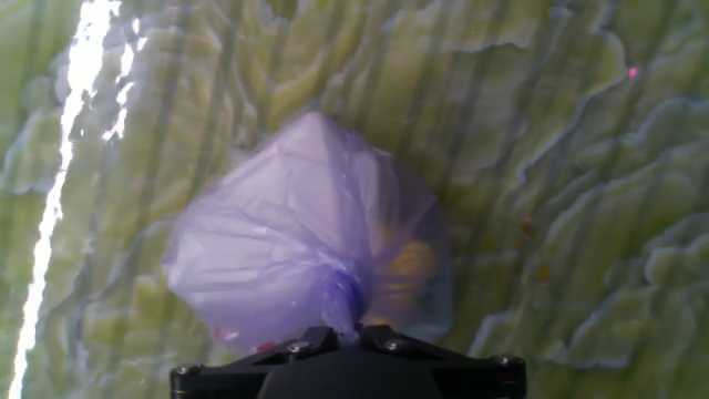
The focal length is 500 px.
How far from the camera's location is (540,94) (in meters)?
0.397

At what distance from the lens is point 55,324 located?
46.1 centimetres

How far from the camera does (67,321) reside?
460 millimetres

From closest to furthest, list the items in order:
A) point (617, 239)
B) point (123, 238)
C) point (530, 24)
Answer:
point (530, 24) < point (617, 239) < point (123, 238)

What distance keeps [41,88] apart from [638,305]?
1.752 ft

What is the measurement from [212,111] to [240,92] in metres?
0.029

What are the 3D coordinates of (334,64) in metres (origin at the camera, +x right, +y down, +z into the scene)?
(-0.019, -0.105, 0.404)

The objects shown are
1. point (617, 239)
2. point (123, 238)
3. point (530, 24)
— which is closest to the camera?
point (530, 24)

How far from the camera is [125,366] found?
0.465 m

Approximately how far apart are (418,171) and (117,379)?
1.107ft

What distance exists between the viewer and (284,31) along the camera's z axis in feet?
1.316

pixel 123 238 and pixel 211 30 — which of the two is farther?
pixel 123 238

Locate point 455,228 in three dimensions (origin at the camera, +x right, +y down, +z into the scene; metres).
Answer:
(0.083, 0.028, 0.421)

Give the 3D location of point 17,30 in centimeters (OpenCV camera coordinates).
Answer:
(-28.2, -13.6, 41.5)

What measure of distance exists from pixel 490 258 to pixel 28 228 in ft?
1.331

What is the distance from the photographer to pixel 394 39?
15.64 inches

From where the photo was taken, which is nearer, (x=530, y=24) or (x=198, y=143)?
(x=530, y=24)

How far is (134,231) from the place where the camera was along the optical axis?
44.0 cm

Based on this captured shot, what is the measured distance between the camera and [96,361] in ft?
1.527

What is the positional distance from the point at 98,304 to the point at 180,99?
202 mm

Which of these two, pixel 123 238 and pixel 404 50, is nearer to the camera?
pixel 404 50

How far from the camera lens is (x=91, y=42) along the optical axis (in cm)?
41.3

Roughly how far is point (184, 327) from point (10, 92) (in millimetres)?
250
